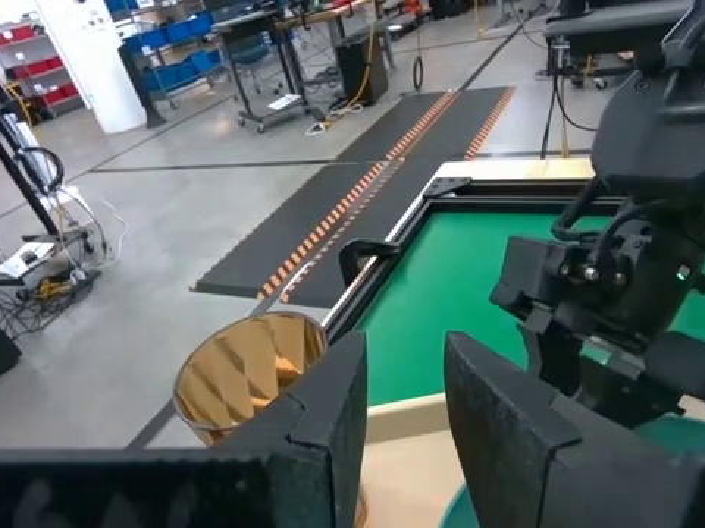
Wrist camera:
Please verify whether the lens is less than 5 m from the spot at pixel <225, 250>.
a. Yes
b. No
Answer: a
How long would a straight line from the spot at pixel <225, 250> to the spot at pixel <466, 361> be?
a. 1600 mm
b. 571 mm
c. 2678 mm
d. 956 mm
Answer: c
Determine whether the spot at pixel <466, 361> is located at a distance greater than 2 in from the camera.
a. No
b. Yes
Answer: b
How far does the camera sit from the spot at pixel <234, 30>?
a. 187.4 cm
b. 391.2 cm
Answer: b
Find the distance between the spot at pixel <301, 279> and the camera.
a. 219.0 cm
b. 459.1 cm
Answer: a
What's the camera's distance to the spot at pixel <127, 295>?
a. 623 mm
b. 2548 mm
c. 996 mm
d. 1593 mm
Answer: b
